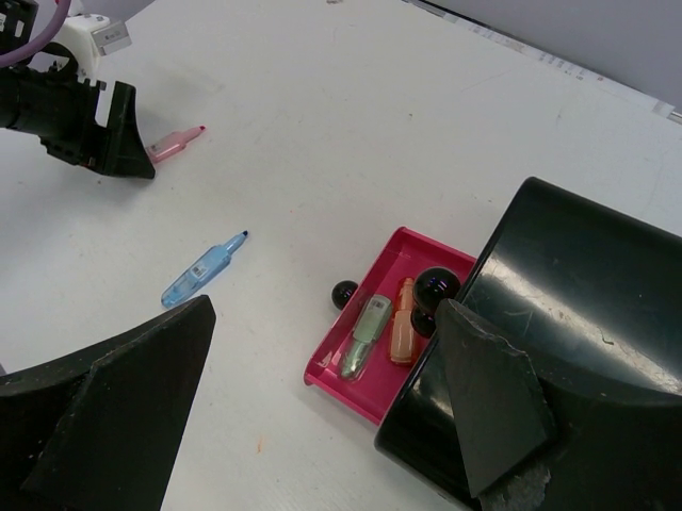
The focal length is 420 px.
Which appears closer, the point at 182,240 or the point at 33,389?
the point at 33,389

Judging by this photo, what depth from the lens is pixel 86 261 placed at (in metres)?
0.489

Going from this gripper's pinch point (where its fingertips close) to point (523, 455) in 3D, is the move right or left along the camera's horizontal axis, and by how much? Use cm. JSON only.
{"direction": "right", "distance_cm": 4.2}

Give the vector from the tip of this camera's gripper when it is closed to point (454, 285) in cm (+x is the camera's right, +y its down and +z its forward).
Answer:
(7.5, -0.2, 10.4)

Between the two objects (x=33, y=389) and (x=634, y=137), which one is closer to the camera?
(x=33, y=389)

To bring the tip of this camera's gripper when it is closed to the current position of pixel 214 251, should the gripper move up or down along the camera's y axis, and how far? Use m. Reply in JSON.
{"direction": "up", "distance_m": 0.027}

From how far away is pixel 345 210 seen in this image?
1.550ft

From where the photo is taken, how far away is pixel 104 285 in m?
0.471

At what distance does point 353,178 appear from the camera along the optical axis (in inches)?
19.28

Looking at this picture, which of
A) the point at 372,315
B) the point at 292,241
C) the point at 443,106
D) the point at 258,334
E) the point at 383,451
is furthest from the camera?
the point at 443,106

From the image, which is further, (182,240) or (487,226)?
(182,240)

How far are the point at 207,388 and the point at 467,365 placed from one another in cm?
34.8

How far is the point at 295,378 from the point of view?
0.401m

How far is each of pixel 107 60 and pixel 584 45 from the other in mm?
684

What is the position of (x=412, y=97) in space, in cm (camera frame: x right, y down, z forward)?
(9.1, -21.0, 53.1)

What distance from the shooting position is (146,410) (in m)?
0.101

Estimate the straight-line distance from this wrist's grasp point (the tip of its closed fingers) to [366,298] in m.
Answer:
0.257

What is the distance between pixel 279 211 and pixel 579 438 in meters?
0.442

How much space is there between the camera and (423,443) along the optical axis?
0.669ft

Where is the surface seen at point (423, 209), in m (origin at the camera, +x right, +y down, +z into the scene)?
(0.090, -0.058, 0.461)

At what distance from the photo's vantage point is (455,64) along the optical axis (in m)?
0.547

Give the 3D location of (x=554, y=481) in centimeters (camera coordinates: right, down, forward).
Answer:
(3.7, 3.8, 7.1)

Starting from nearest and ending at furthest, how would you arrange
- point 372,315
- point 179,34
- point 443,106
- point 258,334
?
point 372,315 < point 258,334 < point 443,106 < point 179,34

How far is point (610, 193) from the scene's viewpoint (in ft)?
1.444

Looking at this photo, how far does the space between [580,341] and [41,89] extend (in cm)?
47.9

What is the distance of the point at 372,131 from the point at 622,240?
1.131ft
